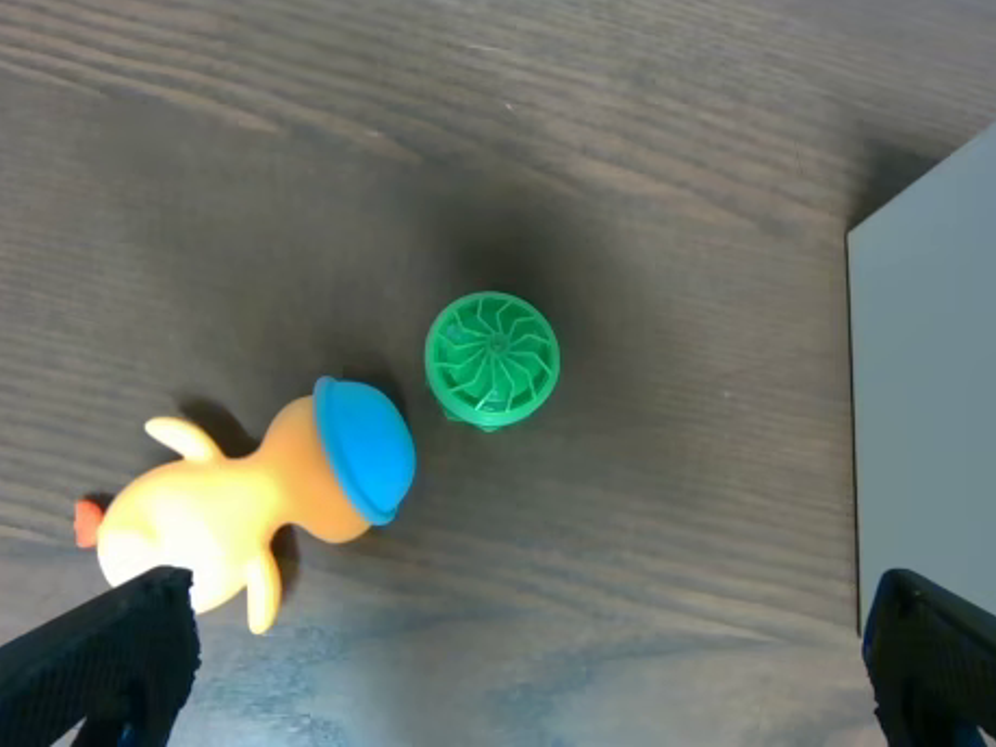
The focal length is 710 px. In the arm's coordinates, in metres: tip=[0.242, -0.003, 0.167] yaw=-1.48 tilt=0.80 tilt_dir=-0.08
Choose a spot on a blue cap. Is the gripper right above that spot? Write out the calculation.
Blue cap: pixel (369, 446)
Going straight down, the gripper lands at: (430, 597)
Offset right in the image ≈ -0.025 m
Offset up in the image ≈ 0.047 m
Image right, in the arm's axes = (cos(yaw), sin(yaw)) = (cos(-1.48), sin(-1.48)) = (0.091, -0.996)
Image up, in the arm's axes = (-sin(yaw), cos(yaw)) = (0.996, 0.091)
Move = offset right · image right + offset up · image up = -0.025 · (0.091, -0.996) + 0.047 · (0.996, 0.091) = (0.045, 0.029) m
Goal = tip + move = (0.242, -0.003) + (0.045, 0.029) = (0.287, 0.026) m
Length of the move = √(0.045² + 0.029²) = 0.054 m
Lined up (within 0.02 m)? 0.054 ≥ 0.02, so no
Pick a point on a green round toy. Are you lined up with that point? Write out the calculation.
Green round toy: pixel (489, 344)
Going straight down, the gripper lands at: (430, 597)
Offset right in the image ≈ 0.015 m
Offset up in the image ≈ 0.091 m
Image right, in the arm's axes = (cos(yaw), sin(yaw)) = (cos(-1.48), sin(-1.48)) = (0.091, -0.996)
Image up, in the arm's axes = (-sin(yaw), cos(yaw)) = (0.996, 0.091)
Move = offset right · image right + offset up · image up = 0.015 · (0.091, -0.996) + 0.091 · (0.996, 0.091) = (0.092, -0.007) m
Goal = tip + move = (0.242, -0.003) + (0.092, -0.007) = (0.334, -0.010) m
Length of the move = √(0.092² + (-0.007)²) = 0.092 m
Lined up (within 0.02 m)? 0.092 ≥ 0.02, so no
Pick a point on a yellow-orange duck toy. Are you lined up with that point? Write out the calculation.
Yellow-orange duck toy: pixel (196, 517)
Going straight down, the gripper lands at: (430, 597)
Offset right in the image ≈ -0.076 m
Offset up in the image ≈ 0.022 m
Image right, in the arm's axes = (cos(yaw), sin(yaw)) = (cos(-1.48), sin(-1.48)) = (0.091, -0.996)
Image up, in the arm's axes = (-sin(yaw), cos(yaw)) = (0.996, 0.091)
Move = offset right · image right + offset up · image up = -0.076 · (0.091, -0.996) + 0.022 · (0.996, 0.091) = (0.015, 0.078) m
Goal = tip + move = (0.242, -0.003) + (0.015, 0.078) = (0.257, 0.075) m
Length of the move = √(0.015² + 0.078²) = 0.079 m
Lined up (within 0.02 m)? 0.079 ≥ 0.02, so no
